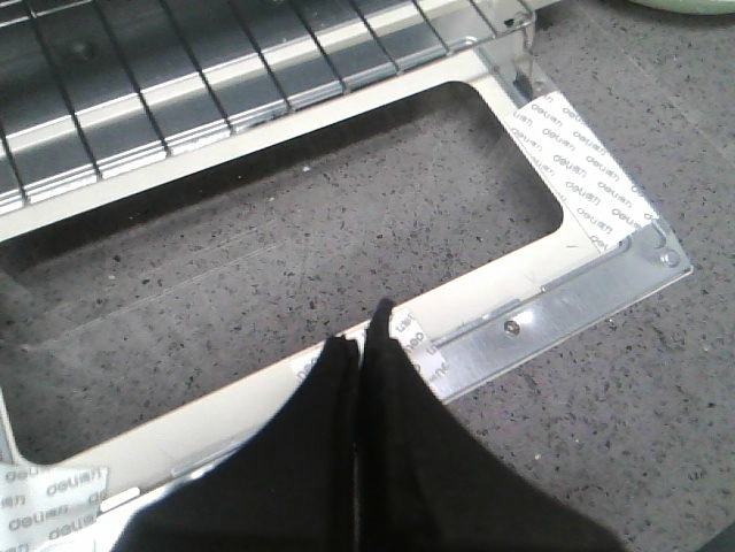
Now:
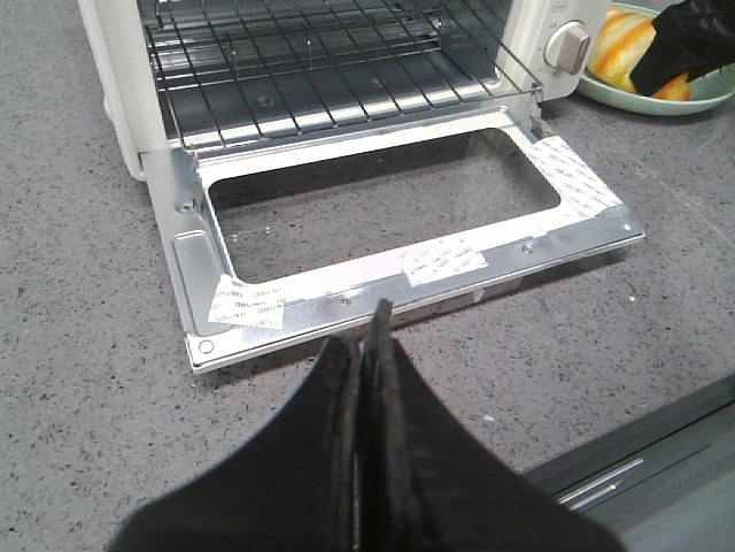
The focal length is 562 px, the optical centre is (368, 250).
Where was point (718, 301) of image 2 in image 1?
out of view
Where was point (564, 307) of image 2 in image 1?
[563, 385]
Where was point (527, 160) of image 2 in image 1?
[510, 139]
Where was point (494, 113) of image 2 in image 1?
[460, 54]
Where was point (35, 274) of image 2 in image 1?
out of view
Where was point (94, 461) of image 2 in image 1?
out of view
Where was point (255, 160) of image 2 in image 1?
[58, 195]
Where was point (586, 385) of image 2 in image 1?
hidden
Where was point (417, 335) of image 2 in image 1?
hidden
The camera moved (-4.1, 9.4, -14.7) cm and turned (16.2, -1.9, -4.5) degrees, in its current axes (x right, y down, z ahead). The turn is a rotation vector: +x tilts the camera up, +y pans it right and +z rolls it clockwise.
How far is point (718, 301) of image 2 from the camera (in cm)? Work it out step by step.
In image 1: out of view, so can't triangulate
Depth ≈ 37.3 cm
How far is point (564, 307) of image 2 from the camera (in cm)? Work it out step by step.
In image 1: (563, 385)
Lens distortion: small
Without the rotation = (563, 385) rotated by (-16.2, 1.9, 4.5) degrees = (591, 593)
Parallax in y = 593 − 307 = 286 px
Pixels from centre = 593 − 250 = 343 px
Depth = (focal length × move down − pixels from centre × move ahead) ÷ parallax = (562 × 9.4 − 343 × (-14.7)) ÷ 286 = (5282.8 − (-5042.1)) ÷ 286 = 10324.9 ÷ 286 = 36.1 cm
